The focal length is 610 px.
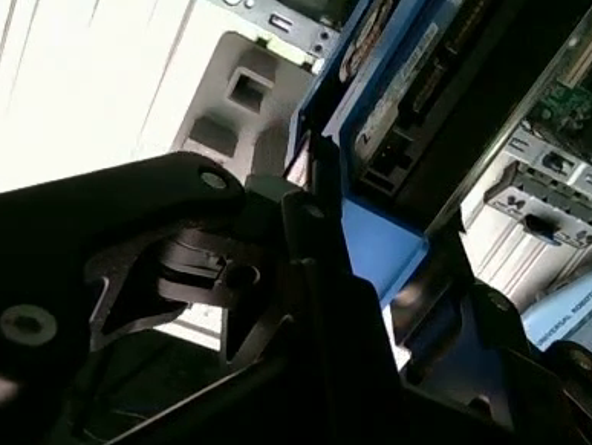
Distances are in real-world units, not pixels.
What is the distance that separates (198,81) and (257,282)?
0.409 meters

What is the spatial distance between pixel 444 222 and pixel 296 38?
7.66 inches

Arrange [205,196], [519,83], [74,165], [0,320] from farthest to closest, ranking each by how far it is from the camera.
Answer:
[74,165]
[519,83]
[205,196]
[0,320]

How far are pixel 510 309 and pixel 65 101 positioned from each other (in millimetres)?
460

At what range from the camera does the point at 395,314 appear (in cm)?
14.1

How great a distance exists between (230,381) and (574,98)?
0.483 meters

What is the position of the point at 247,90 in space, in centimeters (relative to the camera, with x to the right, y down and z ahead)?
(-3.7, -10.1, 47.2)

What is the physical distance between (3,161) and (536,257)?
19.40 inches

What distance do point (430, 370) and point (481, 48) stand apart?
6.9 centimetres

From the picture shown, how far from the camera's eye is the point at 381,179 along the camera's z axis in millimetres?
142

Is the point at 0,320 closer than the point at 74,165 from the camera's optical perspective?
Yes

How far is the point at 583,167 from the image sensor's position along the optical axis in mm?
342

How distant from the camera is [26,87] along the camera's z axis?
1.633ft

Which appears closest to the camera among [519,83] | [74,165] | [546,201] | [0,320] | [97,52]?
[0,320]

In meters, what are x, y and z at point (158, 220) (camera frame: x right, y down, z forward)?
(-0.021, 0.000, 0.095)

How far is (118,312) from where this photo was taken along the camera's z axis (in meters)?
0.101

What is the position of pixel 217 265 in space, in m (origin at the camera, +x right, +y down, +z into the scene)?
(-0.014, 0.008, 0.109)

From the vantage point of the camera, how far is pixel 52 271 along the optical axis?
0.077 m

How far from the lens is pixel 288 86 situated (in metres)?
0.491

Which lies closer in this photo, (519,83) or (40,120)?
(519,83)

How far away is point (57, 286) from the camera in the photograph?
0.075 metres

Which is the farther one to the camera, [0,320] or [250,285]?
[250,285]

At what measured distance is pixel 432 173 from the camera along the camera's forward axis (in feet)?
0.456
